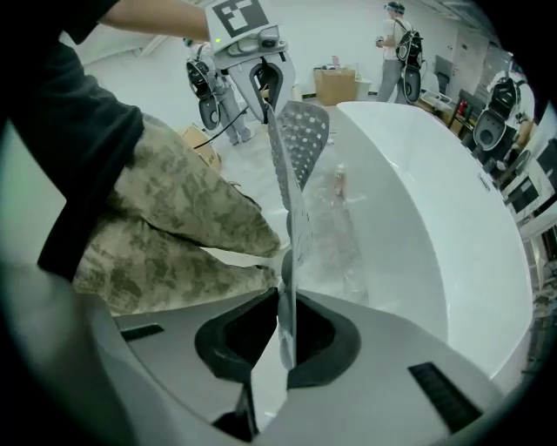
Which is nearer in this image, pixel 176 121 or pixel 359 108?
pixel 359 108

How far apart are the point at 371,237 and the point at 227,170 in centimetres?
154.7

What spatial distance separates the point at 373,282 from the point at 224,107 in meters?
2.211

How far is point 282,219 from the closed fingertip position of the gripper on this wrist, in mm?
850

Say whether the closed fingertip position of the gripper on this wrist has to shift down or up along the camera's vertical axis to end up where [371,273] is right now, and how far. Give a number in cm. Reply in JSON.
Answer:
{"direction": "down", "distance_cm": 21.6}

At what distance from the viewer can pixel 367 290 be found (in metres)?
0.608

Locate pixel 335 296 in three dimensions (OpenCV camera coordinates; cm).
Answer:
(30.7, 42.1, 64.5)

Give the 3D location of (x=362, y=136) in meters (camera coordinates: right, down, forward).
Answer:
(0.366, -0.380, 0.470)

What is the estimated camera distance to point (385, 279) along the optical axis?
433mm

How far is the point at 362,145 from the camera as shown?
1.611 feet

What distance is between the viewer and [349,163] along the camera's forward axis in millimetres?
692

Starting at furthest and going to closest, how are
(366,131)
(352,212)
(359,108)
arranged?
(352,212) → (359,108) → (366,131)

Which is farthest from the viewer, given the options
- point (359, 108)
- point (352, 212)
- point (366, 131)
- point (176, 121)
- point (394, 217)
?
point (176, 121)

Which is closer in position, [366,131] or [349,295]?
[366,131]

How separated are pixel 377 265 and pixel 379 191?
33.8 centimetres

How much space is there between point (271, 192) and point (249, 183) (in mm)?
295

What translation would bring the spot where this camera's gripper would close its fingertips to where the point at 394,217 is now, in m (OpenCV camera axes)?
(0.399, -0.067, 0.261)

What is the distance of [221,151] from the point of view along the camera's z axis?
5.671 ft

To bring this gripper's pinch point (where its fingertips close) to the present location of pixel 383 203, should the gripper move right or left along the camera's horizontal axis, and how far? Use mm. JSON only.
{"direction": "right", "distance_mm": 404}

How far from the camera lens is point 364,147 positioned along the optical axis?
19.07 inches

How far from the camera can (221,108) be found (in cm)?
126.2

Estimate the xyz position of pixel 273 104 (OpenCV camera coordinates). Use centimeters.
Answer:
(-1.1, -19.1, 17.2)

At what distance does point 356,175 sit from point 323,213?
34.8 cm

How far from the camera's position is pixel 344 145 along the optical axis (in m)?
0.701

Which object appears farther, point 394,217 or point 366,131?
point 366,131

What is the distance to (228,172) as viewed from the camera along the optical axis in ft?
4.630

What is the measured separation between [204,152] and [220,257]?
106.3cm
